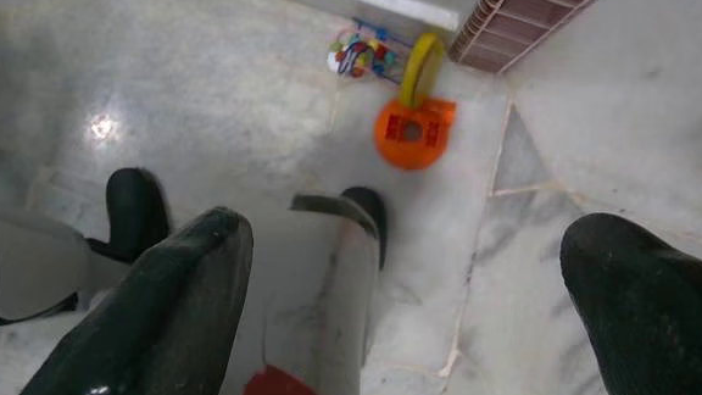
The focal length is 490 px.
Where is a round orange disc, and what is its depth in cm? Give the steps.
Position in the image: (411, 135)
Edge pixels: (374, 134), (449, 134)
Apparent size = 449 − 374 = 75 px
Real size ≈ 9.0 cm
Depth = focal length × real size / apparent size = 490 × 9.0 / 75 = 58.8 cm
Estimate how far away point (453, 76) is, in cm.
60.0
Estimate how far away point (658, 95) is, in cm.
60.0
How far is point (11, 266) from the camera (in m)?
0.342
